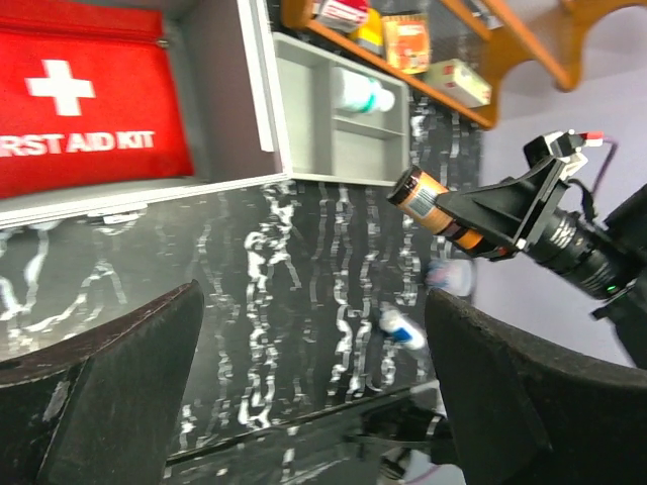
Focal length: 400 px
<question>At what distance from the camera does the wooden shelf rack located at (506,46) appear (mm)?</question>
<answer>728 millimeters</answer>
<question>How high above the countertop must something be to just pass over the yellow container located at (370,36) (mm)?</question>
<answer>27 millimeters</answer>
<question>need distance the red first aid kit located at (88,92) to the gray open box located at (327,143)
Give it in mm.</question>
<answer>250 millimeters</answer>
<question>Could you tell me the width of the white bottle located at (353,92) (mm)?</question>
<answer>41 millimeters</answer>
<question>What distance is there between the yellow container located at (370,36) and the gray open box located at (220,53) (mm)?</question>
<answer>267 millimeters</answer>
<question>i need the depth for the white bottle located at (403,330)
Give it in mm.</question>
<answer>564 millimeters</answer>
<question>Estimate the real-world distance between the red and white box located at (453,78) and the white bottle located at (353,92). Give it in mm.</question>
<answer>229 millimeters</answer>
